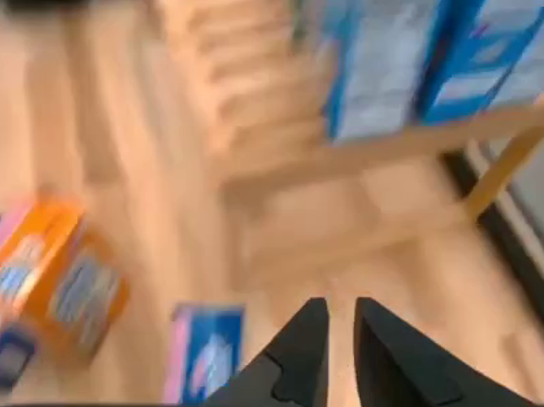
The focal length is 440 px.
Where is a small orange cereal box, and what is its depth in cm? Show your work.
Location: (40, 276)
Opposite edges: (20, 324), (86, 223)
Apparent size = √((86 - 20)² + (324 - 223)²) = 121 px
Physical size ≈ 6.9 cm
Depth = focal length · physical size / apparent size = 440 · 6.9 / 121 = 25.1 cm
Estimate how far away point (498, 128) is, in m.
0.288
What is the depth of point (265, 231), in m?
0.413
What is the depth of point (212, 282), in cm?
38.5
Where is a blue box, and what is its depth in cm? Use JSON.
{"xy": [494, 21], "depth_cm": 19.6}
